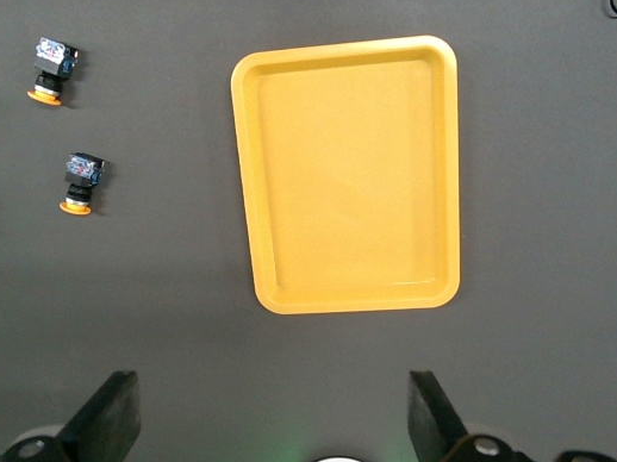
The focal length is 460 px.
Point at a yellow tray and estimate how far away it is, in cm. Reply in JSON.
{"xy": [348, 125], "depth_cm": 57.7}
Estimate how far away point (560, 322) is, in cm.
61.3
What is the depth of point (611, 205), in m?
0.571
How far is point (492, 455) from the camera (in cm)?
10.0
